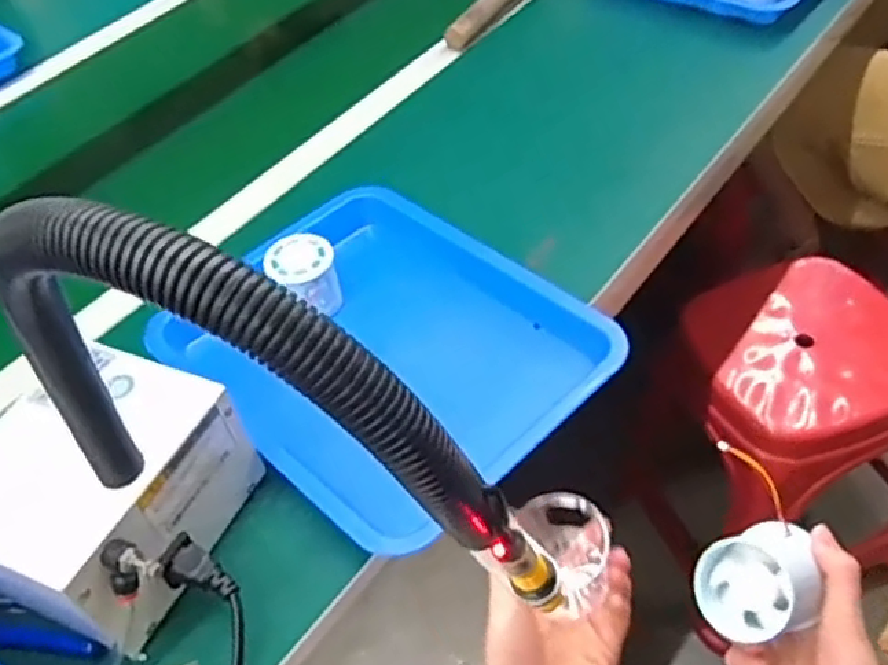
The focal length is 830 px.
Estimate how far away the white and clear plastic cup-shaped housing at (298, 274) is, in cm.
70.9
